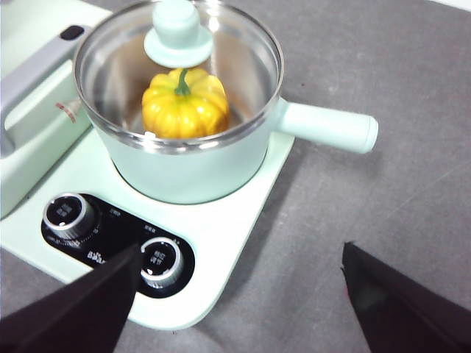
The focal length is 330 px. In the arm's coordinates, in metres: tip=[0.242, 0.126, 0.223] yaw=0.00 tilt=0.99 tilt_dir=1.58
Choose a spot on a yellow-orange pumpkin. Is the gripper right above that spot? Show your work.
Yellow-orange pumpkin: pixel (184, 103)
Spot straight below the gripper: (243, 345)
Gap right in the image ~ -0.051 m
Gap up in the image ~ 0.168 m
Image right, in the arm's axes = (cos(yaw), sin(yaw)) = (cos(0.00), sin(0.00)) = (1.000, 0.000)
Image up, in the arm's axes = (-sin(yaw), cos(yaw)) = (0.000, 1.000)
Move = gap right * image right + gap up * image up = -0.051 * (1.000, 0.000) + 0.168 * (0.000, 1.000) = (-0.051, 0.168) m
New position = tip + move = (0.242, 0.126) + (-0.051, 0.168) = (0.191, 0.294) m
Distance to move = sqrt((-0.051)**2 + 0.168**2) = 0.176 m
Lined up (within 0.02 m)? 0.176 >= 0.02, so no
